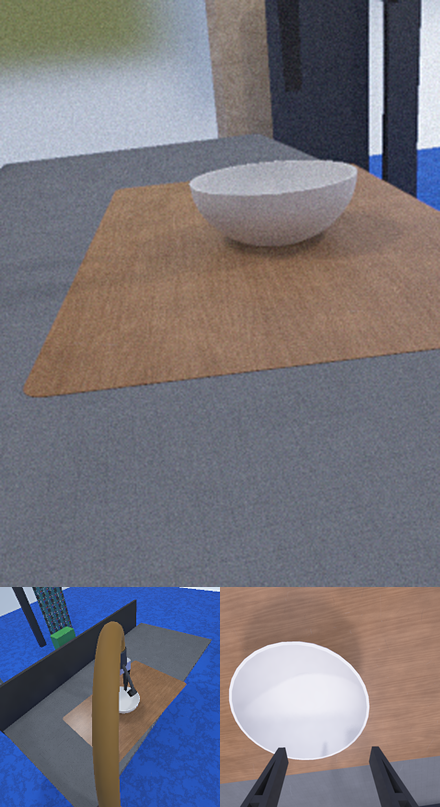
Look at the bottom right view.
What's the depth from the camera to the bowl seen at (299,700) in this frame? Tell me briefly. That's 24.6 cm.
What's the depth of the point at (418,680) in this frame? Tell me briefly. That's 23.4 cm.
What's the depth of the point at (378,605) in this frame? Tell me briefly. That's 18.5 cm.
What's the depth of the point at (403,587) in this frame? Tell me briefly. That's 17.6 cm.
